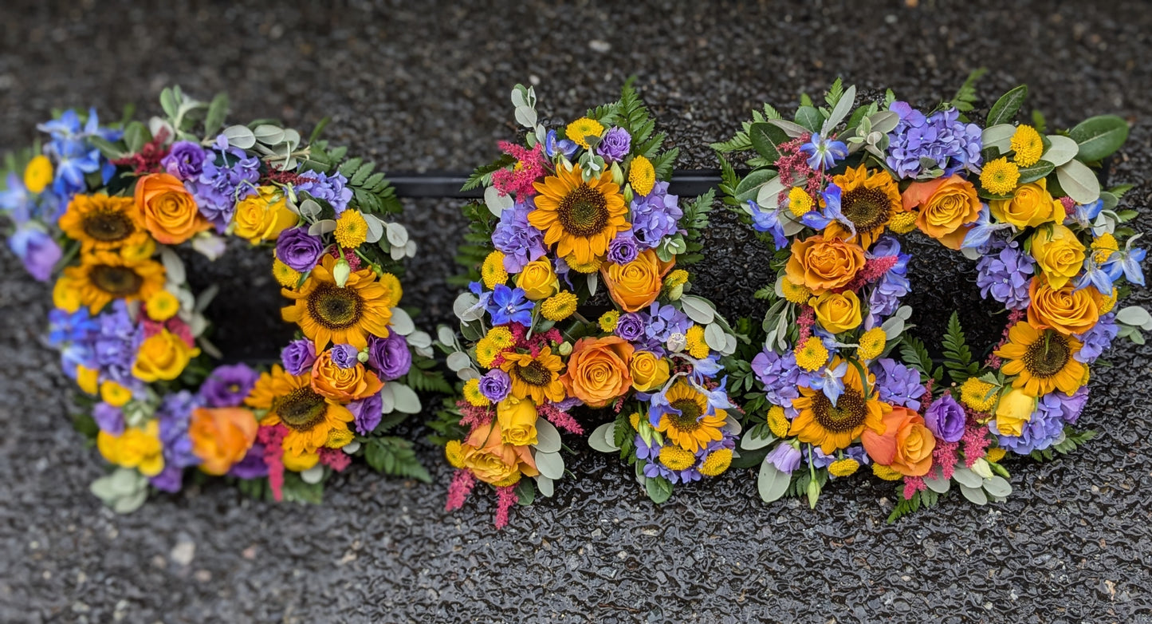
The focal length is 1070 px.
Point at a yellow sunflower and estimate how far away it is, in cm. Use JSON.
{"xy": [340, 307], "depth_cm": 96.3}
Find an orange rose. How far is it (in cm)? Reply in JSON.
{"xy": [823, 263], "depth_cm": 88.8}
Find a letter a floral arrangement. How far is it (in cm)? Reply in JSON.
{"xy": [585, 313], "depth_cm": 99.2}
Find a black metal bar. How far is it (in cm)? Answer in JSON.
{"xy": [458, 179], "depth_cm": 102.0}
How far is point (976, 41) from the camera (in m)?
1.197
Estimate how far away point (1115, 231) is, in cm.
93.2
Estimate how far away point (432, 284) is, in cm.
115.3
